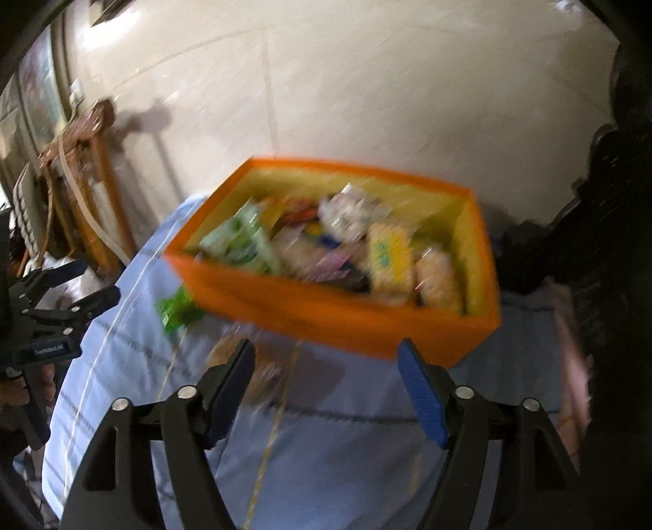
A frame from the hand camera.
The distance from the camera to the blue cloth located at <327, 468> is 21 cm.
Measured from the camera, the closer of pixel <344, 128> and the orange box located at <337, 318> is the orange box located at <337, 318>.
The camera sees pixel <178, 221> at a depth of 44 cm.
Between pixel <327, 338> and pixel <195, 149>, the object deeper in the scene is pixel <195, 149>.
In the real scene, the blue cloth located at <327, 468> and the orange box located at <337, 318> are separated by 16 cm, point to point.
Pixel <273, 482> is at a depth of 20 cm.
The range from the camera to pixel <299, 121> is 33 cm.
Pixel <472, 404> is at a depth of 7 cm.
